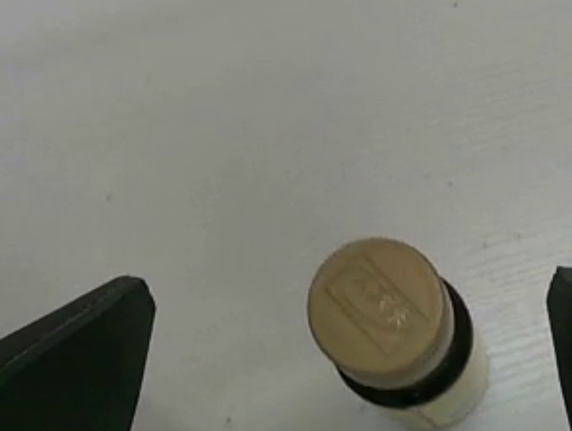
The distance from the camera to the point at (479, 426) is 28.1 centimetres.
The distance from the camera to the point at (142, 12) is 36.9 centimetres.
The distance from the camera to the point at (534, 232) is 29.5 centimetres.
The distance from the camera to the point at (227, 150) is 33.8 centimetres.
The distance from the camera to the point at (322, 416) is 29.6 centimetres.
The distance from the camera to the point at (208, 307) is 32.0 centimetres.
